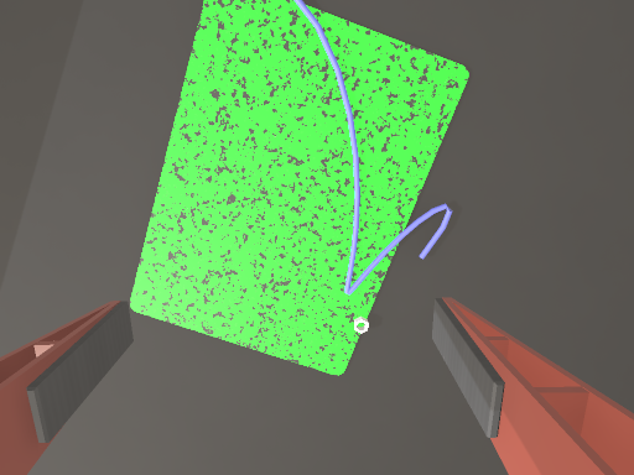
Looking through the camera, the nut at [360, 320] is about 38 cm away.
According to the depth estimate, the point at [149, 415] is 42 cm from the camera.
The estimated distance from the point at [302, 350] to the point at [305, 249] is 10 cm.
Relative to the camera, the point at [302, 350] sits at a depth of 40 cm.
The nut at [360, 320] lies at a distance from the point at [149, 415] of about 25 cm.
